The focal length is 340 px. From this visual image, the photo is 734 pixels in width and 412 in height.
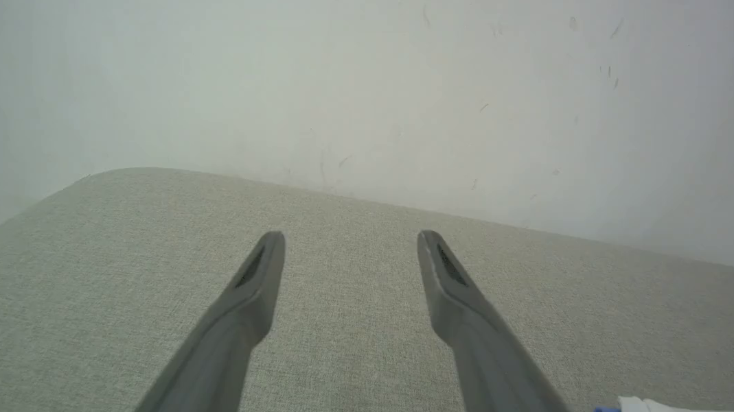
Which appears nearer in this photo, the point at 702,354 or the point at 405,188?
the point at 702,354

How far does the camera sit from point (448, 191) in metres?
0.585

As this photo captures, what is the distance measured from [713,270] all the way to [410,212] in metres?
0.372

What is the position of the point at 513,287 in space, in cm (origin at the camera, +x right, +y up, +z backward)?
(13.2, -7.4, -31.0)

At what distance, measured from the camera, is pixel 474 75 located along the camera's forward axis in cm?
47.7

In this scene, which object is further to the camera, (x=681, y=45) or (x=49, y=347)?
(x=681, y=45)

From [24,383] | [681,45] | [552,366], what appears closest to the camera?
[24,383]

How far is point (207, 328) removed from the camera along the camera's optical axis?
68mm

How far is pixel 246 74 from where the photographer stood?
1.668 feet

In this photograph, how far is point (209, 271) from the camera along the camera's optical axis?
0.267 meters

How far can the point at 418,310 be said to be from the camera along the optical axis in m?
0.263

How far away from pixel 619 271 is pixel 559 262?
2.64 inches

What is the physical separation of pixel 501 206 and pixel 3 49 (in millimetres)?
871

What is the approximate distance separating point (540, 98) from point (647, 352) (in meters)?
0.356

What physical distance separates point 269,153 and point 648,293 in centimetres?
54.4

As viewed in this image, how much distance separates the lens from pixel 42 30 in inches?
19.04

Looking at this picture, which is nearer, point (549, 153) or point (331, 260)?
point (331, 260)

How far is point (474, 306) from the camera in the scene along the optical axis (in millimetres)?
74

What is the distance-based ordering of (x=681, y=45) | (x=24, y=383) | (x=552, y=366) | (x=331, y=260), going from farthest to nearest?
(x=681, y=45)
(x=331, y=260)
(x=552, y=366)
(x=24, y=383)

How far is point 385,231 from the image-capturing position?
14.40 inches

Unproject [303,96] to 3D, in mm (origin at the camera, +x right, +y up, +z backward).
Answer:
(-100, 172, -521)

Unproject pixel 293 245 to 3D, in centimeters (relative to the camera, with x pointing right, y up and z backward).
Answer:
(-6.8, -3.7, -31.4)

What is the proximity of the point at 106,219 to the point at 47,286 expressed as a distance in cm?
9.1
